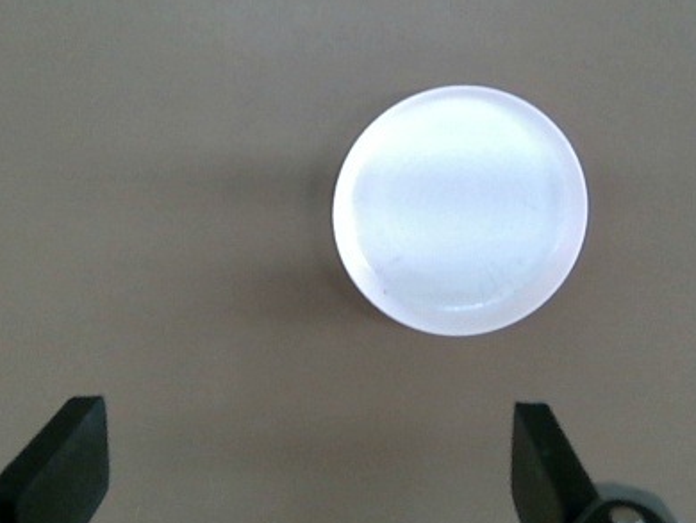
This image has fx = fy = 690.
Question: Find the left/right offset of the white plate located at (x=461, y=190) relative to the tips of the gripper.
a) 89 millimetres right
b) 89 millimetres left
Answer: a

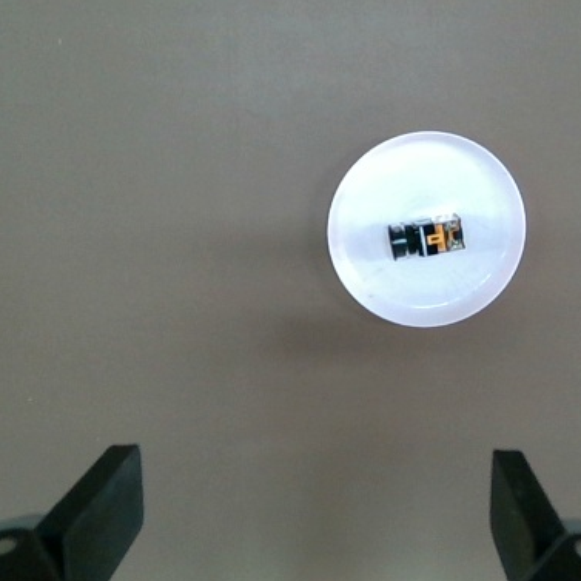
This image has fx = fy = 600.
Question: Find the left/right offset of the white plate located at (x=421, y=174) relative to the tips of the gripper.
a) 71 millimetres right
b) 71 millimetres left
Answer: a

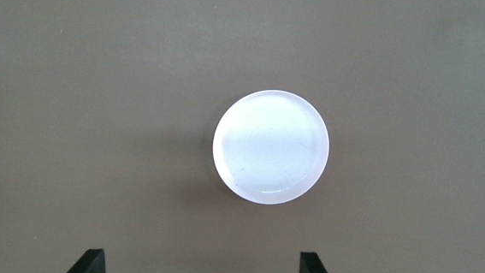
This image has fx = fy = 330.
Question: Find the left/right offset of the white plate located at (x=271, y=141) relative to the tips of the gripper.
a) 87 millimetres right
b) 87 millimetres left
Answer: a

